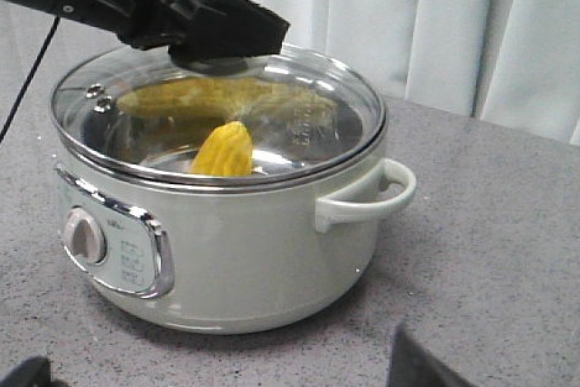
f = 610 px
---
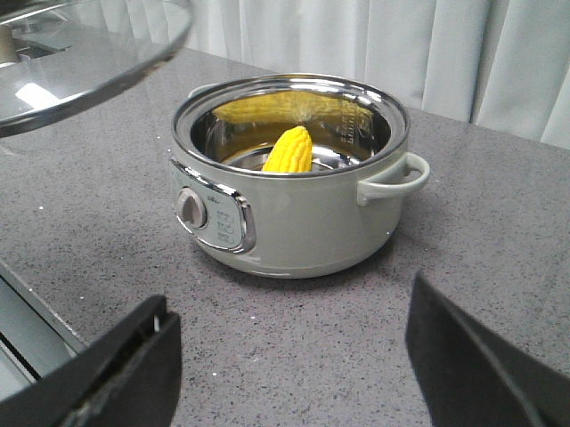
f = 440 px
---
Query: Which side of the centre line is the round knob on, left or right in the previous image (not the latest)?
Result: left
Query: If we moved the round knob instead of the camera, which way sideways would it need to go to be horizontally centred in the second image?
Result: right
